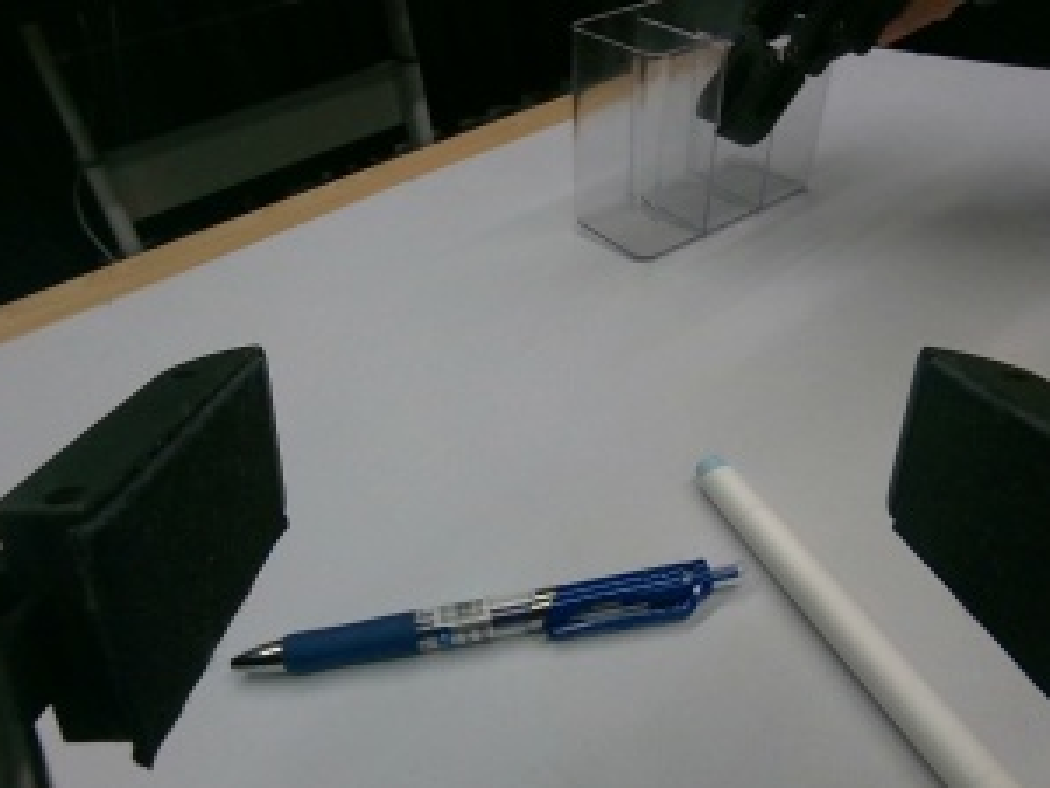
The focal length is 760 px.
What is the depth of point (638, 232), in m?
0.40
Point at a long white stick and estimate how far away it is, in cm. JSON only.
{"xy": [862, 646], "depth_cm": 19.6}
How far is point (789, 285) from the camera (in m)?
0.36
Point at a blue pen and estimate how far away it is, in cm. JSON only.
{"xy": [495, 618], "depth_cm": 22.0}
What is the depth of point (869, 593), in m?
0.22
